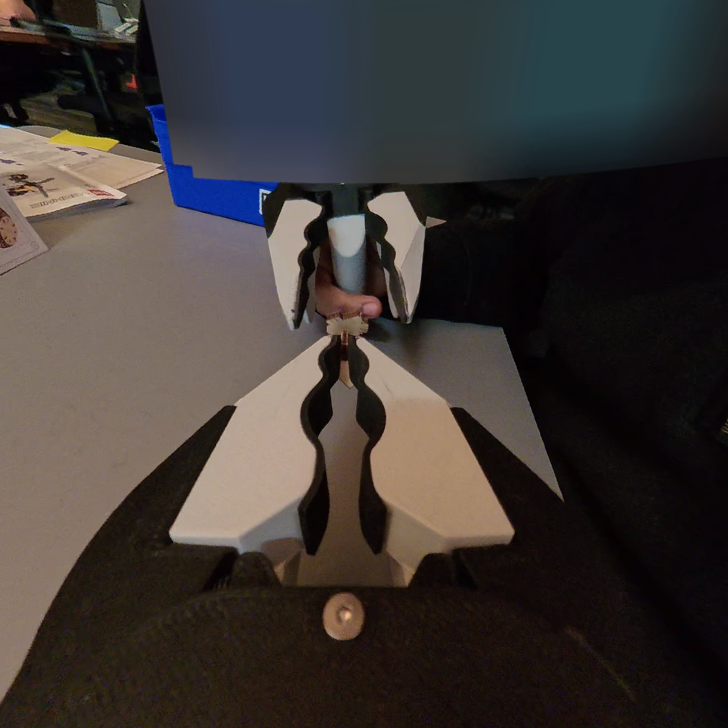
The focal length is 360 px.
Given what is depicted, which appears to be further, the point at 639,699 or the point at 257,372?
the point at 257,372

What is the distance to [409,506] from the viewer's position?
69 millimetres

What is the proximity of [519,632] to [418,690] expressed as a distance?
1.6cm

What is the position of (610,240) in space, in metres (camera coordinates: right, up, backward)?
(0.154, 0.078, -0.233)

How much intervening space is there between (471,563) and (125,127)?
8.653ft

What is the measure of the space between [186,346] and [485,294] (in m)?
0.276

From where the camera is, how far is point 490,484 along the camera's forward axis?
0.246 feet

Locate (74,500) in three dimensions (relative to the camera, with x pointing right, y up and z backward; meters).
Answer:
(-0.141, -0.066, -0.167)

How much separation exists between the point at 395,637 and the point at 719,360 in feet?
0.609

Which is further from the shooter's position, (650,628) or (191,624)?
(650,628)

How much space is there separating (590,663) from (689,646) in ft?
0.604

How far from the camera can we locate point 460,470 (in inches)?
3.06

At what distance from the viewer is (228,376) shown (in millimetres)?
251

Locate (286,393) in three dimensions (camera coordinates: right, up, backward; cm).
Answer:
(-2.2, -0.8, -9.8)

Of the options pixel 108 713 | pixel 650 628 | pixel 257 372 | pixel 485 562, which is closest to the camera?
pixel 108 713

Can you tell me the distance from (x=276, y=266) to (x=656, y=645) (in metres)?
0.253

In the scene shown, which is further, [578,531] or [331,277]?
[331,277]

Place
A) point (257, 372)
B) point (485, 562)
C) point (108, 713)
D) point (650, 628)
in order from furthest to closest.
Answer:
point (257, 372)
point (650, 628)
point (485, 562)
point (108, 713)

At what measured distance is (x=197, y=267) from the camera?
1.160ft

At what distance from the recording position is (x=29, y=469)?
173mm

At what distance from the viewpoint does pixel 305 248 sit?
0.184 m

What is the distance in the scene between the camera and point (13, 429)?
187mm

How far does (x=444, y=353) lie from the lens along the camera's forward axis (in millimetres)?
327
